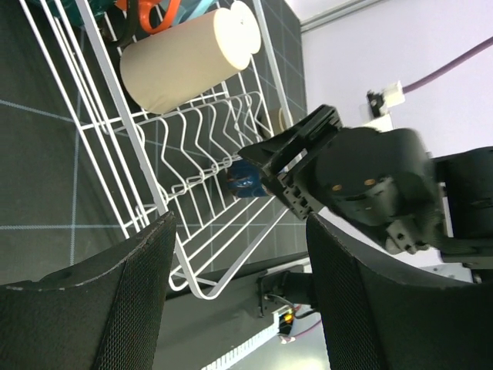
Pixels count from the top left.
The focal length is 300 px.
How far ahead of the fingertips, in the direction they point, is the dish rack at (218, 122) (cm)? 33.5 centimeters.
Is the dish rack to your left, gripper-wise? Yes.
